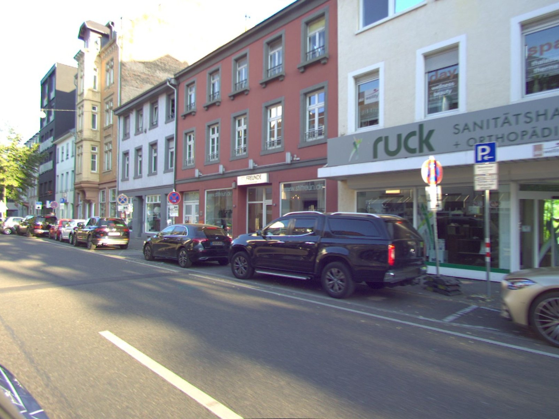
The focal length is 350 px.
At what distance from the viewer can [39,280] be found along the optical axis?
838 centimetres

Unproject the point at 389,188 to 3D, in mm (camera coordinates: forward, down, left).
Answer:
(10820, -637, -3419)

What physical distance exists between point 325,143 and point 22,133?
35988 mm

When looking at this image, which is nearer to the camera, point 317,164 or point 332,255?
point 332,255

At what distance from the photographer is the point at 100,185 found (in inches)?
1201

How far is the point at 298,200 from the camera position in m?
20.1

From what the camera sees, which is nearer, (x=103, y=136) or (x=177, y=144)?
(x=177, y=144)

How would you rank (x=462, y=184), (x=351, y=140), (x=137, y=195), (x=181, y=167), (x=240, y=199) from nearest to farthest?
(x=462, y=184)
(x=351, y=140)
(x=240, y=199)
(x=181, y=167)
(x=137, y=195)

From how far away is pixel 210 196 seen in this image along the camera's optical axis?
61.7 ft

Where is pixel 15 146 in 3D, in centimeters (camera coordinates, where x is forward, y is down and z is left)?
(3411, -598, 2553)

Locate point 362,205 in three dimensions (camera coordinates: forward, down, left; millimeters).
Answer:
(11880, -118, -2848)

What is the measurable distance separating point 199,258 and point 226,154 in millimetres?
7314

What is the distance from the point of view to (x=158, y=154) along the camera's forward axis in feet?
74.3

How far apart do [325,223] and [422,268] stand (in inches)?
85.6

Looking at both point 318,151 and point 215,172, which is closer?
point 318,151

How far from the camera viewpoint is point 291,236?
8214 millimetres

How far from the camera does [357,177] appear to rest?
11.1 meters

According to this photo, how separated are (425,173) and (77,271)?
33.3 ft

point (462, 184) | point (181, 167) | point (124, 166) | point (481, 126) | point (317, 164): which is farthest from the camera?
point (124, 166)

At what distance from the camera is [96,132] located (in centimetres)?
3079

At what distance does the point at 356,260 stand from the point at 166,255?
7.77 m

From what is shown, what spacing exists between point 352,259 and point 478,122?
4.35 metres

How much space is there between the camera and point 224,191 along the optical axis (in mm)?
17862
